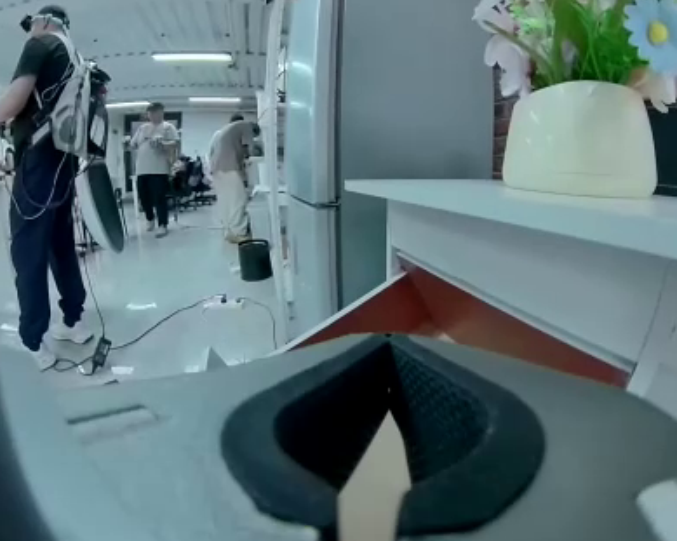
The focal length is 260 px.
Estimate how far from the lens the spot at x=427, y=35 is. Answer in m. 0.473 m
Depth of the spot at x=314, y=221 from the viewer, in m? 0.536 m
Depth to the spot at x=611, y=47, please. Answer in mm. 66 mm
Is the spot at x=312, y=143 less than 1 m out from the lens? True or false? True
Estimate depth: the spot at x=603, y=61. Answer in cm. 7.5 cm
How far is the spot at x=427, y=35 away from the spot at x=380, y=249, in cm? 56.7 cm
